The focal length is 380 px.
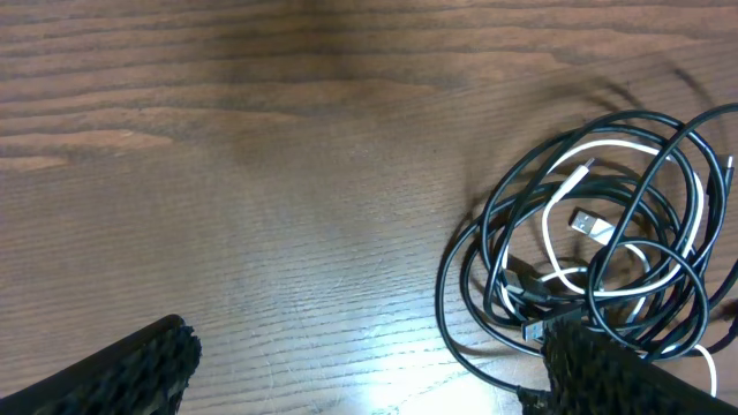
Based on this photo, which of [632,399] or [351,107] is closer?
[632,399]

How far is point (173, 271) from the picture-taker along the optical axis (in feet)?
0.741

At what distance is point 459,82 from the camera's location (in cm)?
23.2

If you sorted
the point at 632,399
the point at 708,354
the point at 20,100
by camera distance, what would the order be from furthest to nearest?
the point at 708,354
the point at 20,100
the point at 632,399

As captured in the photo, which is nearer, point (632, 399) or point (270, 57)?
point (632, 399)

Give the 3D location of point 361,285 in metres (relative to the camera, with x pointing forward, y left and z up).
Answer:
(0.238, 0.007, -0.049)

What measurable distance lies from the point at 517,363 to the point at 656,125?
0.185 meters

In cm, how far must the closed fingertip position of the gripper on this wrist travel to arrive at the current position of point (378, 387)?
17.3

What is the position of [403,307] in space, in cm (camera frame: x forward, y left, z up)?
(24.2, -2.0, -6.4)

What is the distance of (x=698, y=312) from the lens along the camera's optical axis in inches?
9.32

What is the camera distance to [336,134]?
0.228 meters

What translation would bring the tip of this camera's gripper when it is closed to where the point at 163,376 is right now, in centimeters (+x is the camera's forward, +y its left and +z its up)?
(-1.0, 4.7, -0.5)

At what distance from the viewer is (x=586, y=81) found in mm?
240

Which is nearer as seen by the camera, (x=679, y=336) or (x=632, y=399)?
(x=632, y=399)

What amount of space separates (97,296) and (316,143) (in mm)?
161

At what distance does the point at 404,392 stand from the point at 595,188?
182 mm

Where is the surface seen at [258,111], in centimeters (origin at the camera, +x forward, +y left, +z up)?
(22.2, 6.7, 5.8)

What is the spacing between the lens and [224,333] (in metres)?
0.233

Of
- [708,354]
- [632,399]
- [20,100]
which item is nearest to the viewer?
[632,399]

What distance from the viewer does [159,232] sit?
0.223 metres

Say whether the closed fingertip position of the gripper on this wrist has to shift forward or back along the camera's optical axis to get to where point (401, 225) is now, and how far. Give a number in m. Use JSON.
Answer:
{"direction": "forward", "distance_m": 0.142}

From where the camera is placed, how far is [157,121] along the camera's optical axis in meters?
0.217

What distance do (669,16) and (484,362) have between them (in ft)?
0.844

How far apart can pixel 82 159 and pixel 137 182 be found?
0.108 ft

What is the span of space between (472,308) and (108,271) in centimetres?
22.4

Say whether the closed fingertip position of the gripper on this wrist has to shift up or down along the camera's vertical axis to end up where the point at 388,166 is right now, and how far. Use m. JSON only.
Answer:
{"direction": "up", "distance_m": 0.059}

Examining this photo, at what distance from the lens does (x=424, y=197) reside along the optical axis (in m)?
0.237
